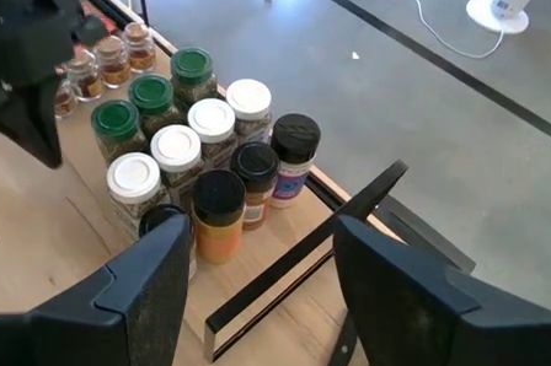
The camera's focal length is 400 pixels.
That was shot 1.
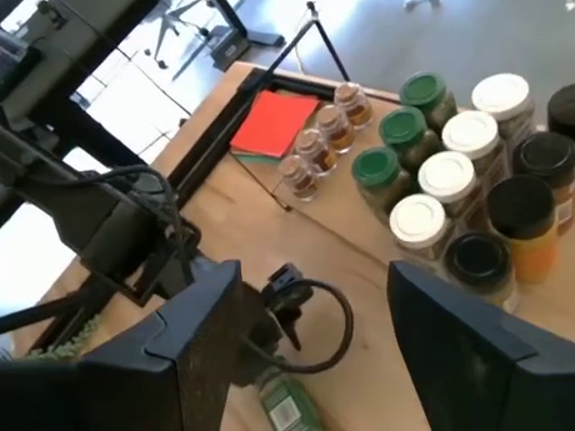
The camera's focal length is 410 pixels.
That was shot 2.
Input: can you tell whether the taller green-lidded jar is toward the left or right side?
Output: Right
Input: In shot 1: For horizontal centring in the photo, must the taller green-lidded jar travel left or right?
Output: Right
